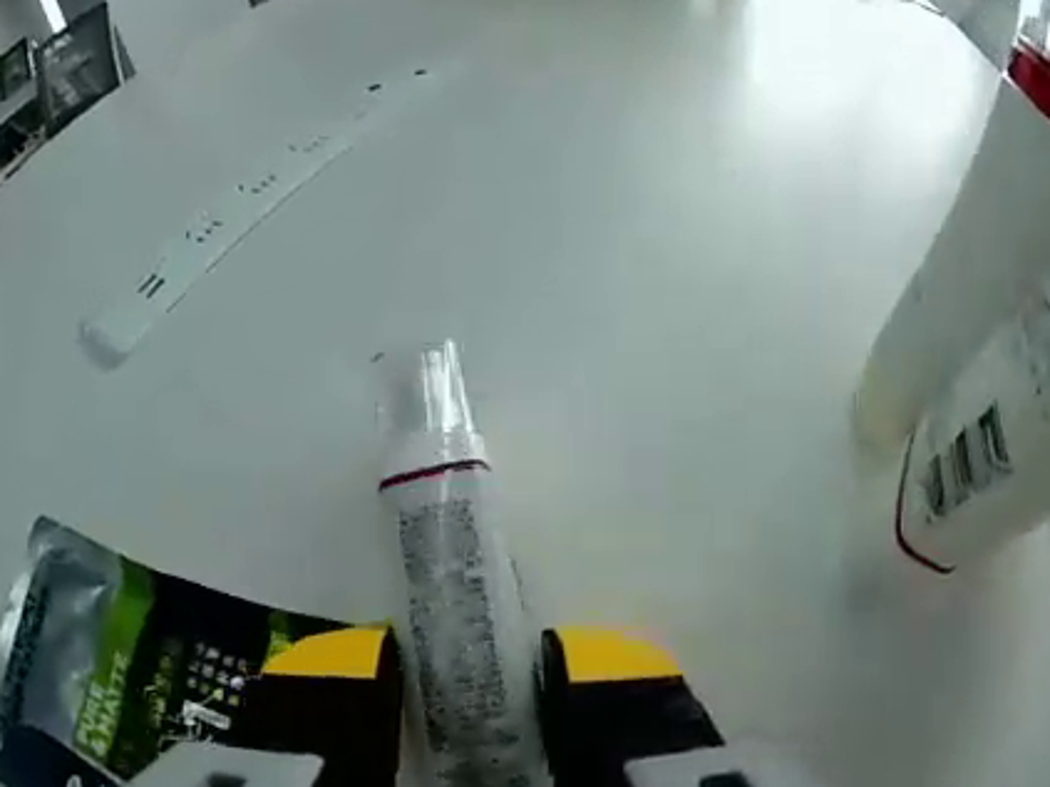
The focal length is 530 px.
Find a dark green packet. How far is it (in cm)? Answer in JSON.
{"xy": [130, 659], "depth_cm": 12.4}
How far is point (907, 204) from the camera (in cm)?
19.4
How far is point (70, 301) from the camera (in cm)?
23.5
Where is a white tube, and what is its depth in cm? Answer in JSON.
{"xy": [467, 634], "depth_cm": 9.9}
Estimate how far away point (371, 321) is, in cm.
18.7
